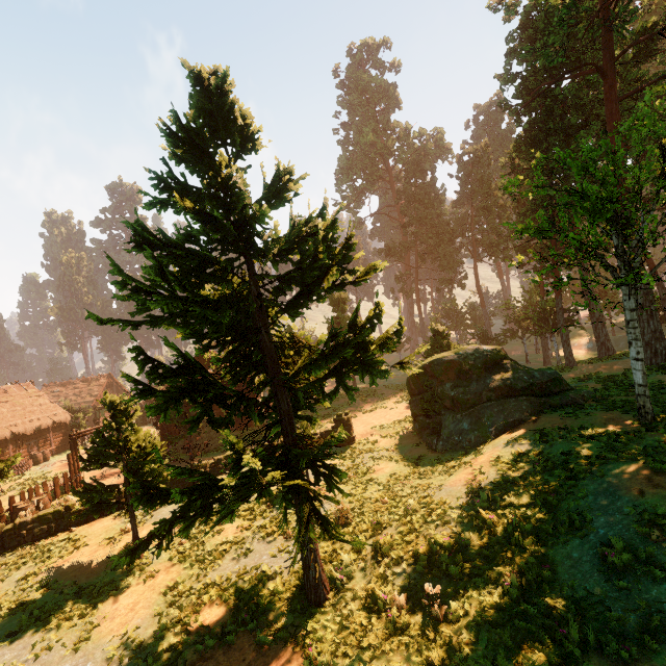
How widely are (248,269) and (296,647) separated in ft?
31.0

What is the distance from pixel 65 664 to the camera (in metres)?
8.56

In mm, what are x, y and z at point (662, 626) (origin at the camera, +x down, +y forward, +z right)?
(5249, 5945, 5880)

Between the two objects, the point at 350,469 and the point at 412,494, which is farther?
the point at 350,469

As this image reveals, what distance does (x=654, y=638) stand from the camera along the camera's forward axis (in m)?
5.79

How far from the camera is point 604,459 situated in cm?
1046

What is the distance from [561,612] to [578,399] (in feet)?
39.7

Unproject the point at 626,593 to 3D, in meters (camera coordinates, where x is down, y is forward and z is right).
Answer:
(5.23, 6.68, 5.90)

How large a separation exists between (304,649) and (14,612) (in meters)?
9.86

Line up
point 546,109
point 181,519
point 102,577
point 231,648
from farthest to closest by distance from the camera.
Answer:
point 546,109 → point 102,577 → point 231,648 → point 181,519

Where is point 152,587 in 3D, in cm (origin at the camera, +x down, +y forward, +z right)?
(823, 1077, -584)

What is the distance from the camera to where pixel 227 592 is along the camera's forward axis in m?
10.0

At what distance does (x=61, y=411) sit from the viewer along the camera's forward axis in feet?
119

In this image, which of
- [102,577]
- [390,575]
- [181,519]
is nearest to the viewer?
[181,519]

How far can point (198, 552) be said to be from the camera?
1209 cm

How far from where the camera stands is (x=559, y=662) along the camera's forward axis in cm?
616

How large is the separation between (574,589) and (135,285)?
1158 cm

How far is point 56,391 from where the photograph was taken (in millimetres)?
55906

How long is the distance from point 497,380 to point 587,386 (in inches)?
350

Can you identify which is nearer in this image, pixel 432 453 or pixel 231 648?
pixel 231 648

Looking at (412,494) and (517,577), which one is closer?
(517,577)

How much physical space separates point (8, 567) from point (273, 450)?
1336cm

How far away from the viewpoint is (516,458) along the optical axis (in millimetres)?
12336
